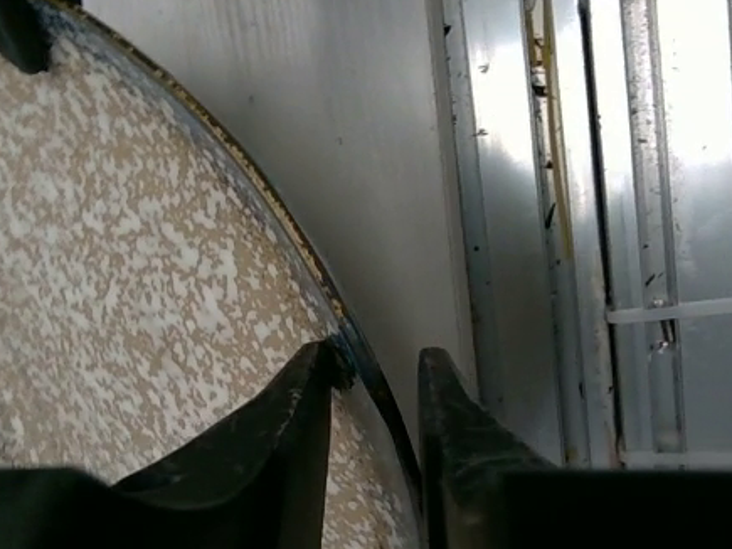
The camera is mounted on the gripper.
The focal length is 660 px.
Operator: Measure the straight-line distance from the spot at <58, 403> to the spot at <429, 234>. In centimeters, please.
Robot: About 15.4 centimeters.
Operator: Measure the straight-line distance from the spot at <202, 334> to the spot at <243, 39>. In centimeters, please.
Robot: About 11.8 centimeters.
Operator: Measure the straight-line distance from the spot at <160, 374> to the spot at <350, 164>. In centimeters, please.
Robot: About 9.6 centimeters.
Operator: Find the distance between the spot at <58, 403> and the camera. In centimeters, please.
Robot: Maybe 25.5 centimeters.
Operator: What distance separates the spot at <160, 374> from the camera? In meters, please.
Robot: 0.207 meters, roughly.
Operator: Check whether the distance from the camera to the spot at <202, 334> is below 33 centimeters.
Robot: Yes.
